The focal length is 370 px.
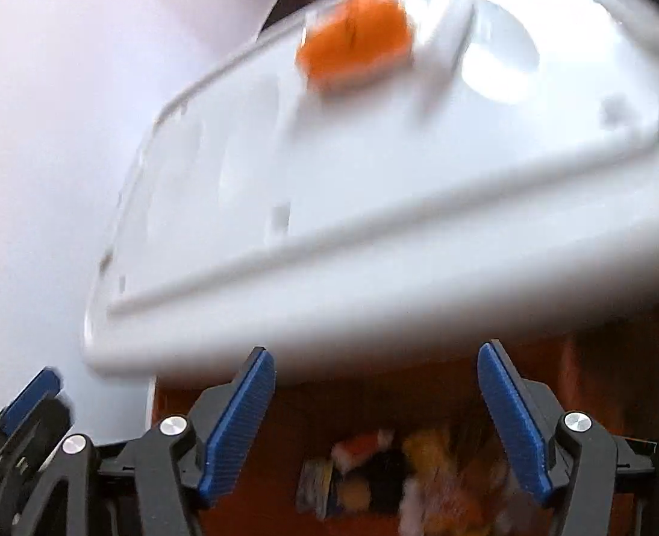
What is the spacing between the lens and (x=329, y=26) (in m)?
0.268

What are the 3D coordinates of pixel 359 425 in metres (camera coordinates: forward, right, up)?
(0.455, 0.035, -0.207)

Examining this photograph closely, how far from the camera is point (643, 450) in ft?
0.187

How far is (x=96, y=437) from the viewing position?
546mm

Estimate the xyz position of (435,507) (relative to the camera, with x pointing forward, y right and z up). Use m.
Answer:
(0.382, 0.123, -0.305)

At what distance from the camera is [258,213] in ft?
0.902

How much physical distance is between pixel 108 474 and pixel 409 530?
459 mm

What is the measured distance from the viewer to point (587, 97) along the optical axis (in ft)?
0.533

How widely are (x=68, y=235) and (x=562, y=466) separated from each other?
78.4cm

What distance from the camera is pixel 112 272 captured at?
0.393 metres

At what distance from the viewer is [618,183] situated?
5.37 inches

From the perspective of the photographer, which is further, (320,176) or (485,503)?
(485,503)

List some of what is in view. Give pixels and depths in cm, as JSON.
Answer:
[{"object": "orange bag", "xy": [356, 39], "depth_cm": 26.4}]

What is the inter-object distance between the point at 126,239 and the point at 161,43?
2.581ft

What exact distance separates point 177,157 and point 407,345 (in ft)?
1.244

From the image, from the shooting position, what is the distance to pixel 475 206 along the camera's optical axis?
0.179 metres

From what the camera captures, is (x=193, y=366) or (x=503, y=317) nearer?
(x=503, y=317)

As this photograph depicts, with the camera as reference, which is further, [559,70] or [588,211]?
[559,70]
